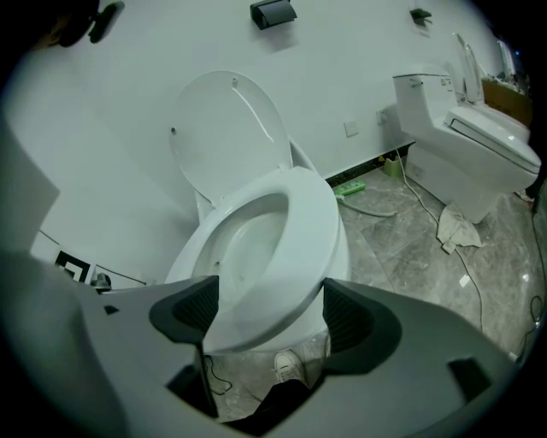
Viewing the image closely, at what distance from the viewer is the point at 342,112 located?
54.3 cm

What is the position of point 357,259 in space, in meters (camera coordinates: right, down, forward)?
(0.381, 0.195, 0.504)

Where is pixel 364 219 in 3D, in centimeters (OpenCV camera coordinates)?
(48.8, 1.7, 60.3)

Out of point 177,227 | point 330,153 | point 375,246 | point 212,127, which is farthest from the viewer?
point 177,227

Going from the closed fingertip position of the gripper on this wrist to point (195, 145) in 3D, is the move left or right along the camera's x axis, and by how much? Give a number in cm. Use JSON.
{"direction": "left", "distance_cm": 24.5}

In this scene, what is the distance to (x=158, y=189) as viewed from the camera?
0.737 meters

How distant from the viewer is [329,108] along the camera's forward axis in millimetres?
531

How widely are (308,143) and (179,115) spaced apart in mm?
625

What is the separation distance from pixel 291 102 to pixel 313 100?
0.113 meters

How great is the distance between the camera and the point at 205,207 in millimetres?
439

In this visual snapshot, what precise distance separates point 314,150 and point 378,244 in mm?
601

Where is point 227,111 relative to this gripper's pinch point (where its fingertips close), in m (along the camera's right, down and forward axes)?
(-0.126, -0.361, 0.200)

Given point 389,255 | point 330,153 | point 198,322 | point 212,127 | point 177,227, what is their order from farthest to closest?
point 177,227 → point 330,153 → point 389,255 → point 212,127 → point 198,322

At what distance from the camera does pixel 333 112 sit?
21.46 inches

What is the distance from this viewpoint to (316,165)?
75.0 centimetres

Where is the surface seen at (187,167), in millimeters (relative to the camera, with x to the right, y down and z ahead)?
(-292, -168, 380)

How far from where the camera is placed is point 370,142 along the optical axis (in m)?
0.653

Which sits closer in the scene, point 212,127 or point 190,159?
point 212,127

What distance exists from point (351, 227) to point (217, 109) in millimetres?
756

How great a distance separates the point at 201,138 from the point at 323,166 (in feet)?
2.265

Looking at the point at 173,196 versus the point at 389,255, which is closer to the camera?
the point at 389,255

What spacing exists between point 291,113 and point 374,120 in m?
0.534

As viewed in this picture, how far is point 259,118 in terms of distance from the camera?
0.315 meters

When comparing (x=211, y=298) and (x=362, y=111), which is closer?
(x=211, y=298)

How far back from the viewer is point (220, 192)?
43.2cm

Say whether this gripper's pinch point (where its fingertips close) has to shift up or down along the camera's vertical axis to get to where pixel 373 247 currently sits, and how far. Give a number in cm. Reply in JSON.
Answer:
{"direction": "down", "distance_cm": 9.1}

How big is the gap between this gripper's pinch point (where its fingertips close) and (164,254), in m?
0.851
